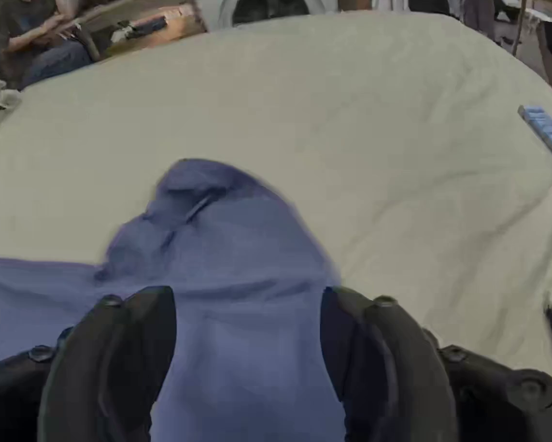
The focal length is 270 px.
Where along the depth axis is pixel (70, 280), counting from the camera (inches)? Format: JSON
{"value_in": 8.6}
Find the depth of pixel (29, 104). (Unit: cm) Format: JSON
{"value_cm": 60.5}
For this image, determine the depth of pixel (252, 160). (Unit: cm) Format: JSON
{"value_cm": 30.9}
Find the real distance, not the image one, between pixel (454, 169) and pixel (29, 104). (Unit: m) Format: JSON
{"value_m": 1.124}
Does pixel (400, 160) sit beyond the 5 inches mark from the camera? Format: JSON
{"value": true}
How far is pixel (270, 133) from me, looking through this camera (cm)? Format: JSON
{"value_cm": 33.2}
